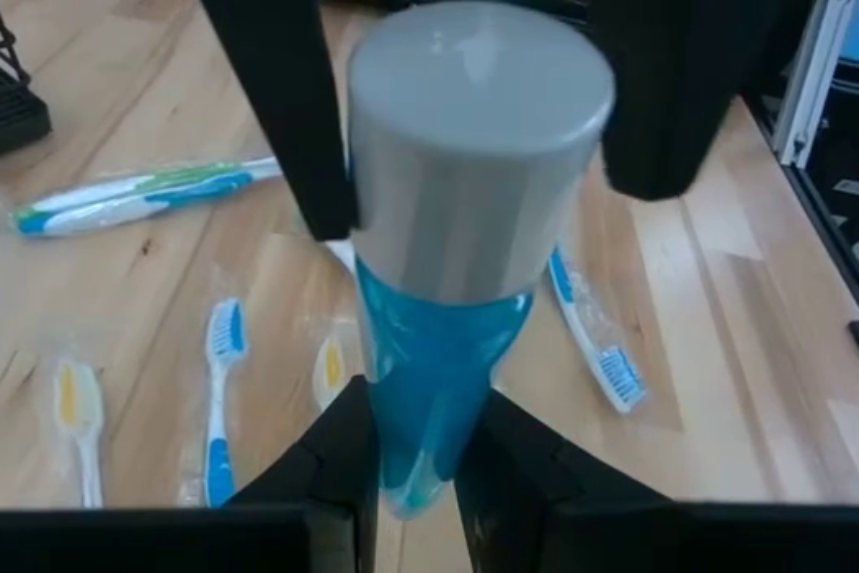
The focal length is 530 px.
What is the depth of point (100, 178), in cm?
29.5
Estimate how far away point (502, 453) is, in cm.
7.1
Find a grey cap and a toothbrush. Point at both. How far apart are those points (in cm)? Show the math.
Grey cap: at (482, 82), depth ≈ 4.2 cm
Toothbrush: at (115, 201), depth ≈ 27.2 cm
Gap in the image plane ≈ 14.3 cm
Depth gap = 27.2 − 4.2 = 23.0 cm
Distance = √(gap in the image plane² + depth gap²) = √(14.3² + 23.0²) = 27.1 cm
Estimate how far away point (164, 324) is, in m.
0.24
